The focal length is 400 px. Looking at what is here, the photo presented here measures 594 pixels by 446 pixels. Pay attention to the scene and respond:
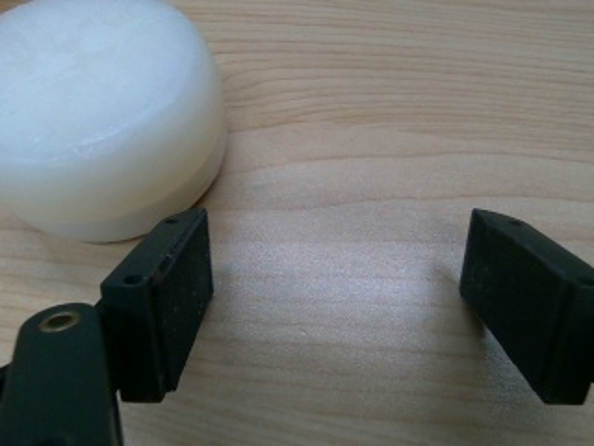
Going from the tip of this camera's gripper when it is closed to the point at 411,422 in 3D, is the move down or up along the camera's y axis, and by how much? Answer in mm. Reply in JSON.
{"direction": "down", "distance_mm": 39}

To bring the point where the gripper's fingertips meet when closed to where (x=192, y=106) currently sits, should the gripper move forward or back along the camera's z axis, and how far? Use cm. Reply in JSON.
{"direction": "back", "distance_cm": 1.9}

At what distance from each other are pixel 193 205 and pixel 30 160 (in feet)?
0.145

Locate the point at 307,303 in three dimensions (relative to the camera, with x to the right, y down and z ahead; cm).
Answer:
(0.3, 2.1, 10.5)

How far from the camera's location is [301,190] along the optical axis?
12.1 centimetres

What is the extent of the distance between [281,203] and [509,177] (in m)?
0.071

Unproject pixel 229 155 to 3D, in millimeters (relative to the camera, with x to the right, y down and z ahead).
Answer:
(-21, -21, 128)

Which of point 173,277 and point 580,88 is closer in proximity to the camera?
point 173,277

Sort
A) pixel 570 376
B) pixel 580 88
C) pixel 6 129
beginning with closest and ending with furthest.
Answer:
pixel 570 376 < pixel 6 129 < pixel 580 88

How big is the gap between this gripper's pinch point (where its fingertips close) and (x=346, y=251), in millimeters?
3

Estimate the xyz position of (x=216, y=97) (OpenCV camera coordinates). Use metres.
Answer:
(-0.020, -0.031, 0.101)

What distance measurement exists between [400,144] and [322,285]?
5.4cm

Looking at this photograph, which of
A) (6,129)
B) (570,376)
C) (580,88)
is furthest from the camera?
(580,88)

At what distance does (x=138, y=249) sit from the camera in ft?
0.239

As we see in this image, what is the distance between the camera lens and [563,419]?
9.0 cm

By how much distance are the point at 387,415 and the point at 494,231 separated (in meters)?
0.048

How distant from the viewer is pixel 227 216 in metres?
0.117

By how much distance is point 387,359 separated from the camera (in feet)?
0.321

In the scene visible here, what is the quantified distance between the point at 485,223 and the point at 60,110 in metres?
0.093

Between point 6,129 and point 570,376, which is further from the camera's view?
point 6,129

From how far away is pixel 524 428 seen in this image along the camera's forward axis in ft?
0.296

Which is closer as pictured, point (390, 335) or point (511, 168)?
point (390, 335)

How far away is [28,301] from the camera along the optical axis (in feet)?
0.346

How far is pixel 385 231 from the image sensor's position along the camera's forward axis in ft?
0.376

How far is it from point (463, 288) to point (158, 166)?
0.264ft

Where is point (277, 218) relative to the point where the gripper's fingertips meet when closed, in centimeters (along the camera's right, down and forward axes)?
(-1.6, -0.8, 0.5)

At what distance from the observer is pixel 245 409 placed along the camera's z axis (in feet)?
0.306
